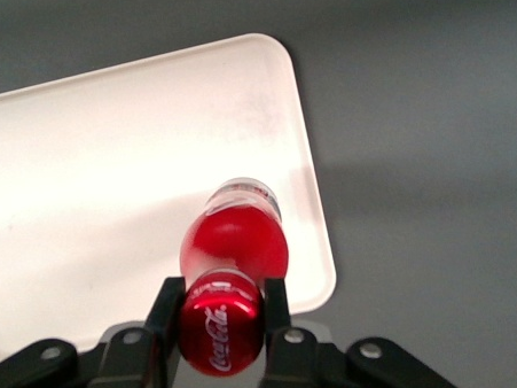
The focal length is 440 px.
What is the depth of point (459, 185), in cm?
40.8
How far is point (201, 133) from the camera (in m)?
0.412
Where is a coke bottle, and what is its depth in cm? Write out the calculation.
Pixel: (234, 245)
Opposite edges: (183, 276), (274, 277)
Size in pixels = √((274 - 183)² + (277 - 276)²) = 91 px
True size ≈ 3.7 cm
Depth = focal length × true size / size in pixels = 440 × 3.7 / 91 = 17.9 cm
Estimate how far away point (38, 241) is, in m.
0.434
